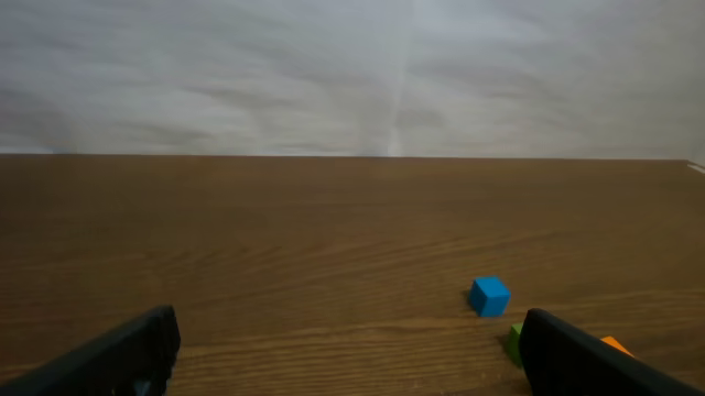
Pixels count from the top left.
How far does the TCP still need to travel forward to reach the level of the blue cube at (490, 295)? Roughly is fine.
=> 8 in
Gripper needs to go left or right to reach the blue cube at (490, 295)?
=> right
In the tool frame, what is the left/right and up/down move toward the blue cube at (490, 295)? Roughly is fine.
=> right 5 in; down 6 in
